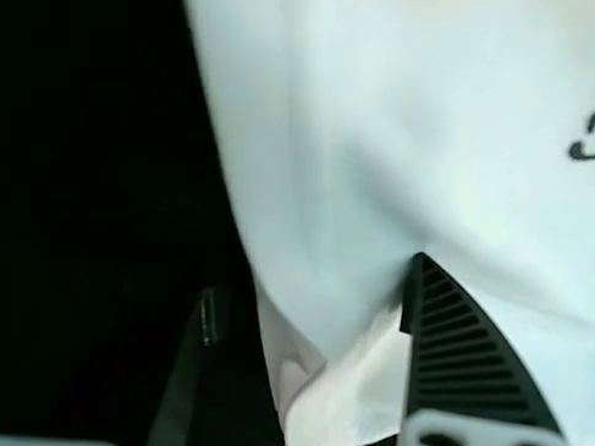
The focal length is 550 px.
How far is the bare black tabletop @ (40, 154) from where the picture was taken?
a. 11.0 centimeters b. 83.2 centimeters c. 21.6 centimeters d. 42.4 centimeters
a
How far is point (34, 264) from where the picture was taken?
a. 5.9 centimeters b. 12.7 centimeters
b
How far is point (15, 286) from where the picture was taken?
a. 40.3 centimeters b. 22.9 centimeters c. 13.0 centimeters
c
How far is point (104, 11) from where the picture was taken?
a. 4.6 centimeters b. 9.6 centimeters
b
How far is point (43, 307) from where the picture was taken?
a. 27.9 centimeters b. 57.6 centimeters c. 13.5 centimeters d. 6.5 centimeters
c
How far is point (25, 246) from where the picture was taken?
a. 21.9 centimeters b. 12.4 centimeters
b
